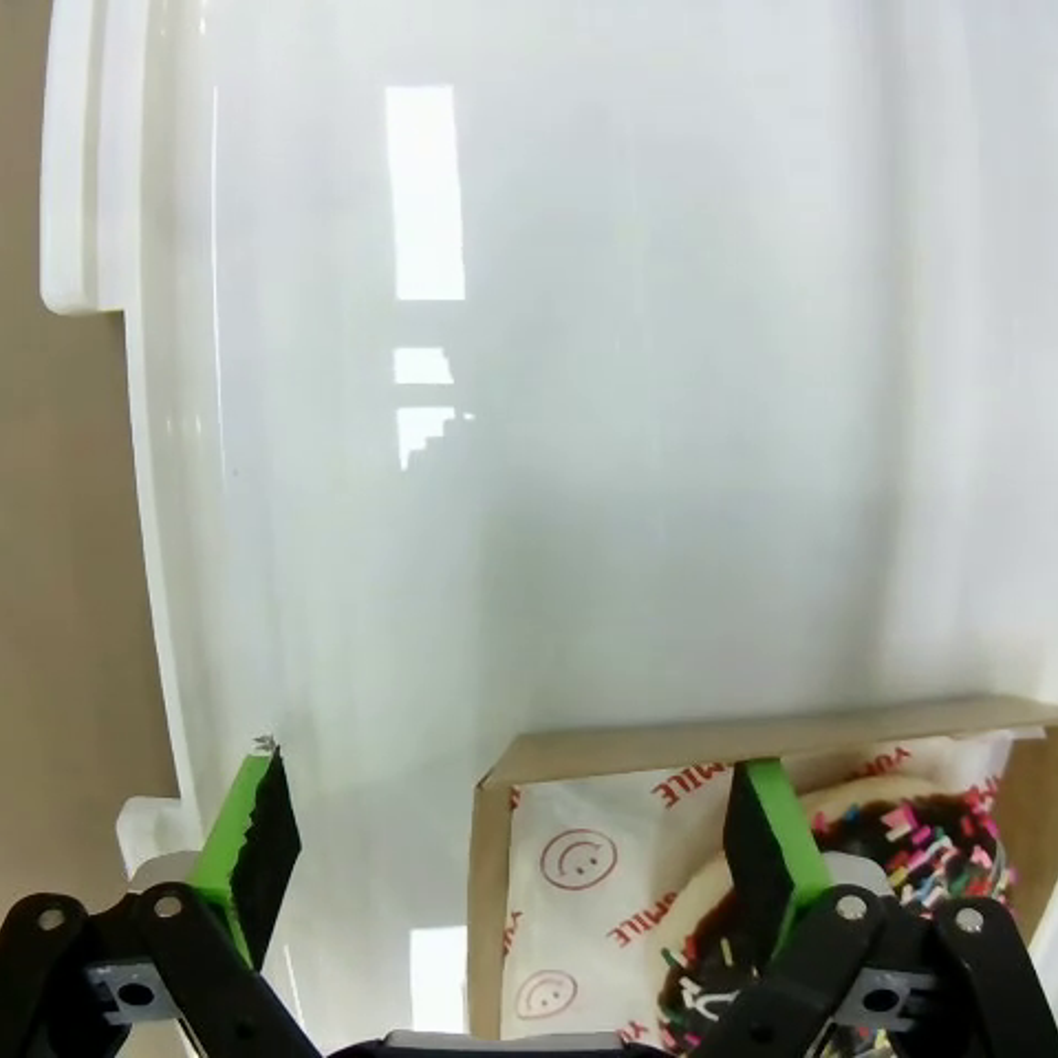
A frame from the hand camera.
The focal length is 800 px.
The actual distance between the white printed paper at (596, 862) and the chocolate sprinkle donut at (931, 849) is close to 8 centimeters.
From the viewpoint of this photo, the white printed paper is 17 centimeters away.
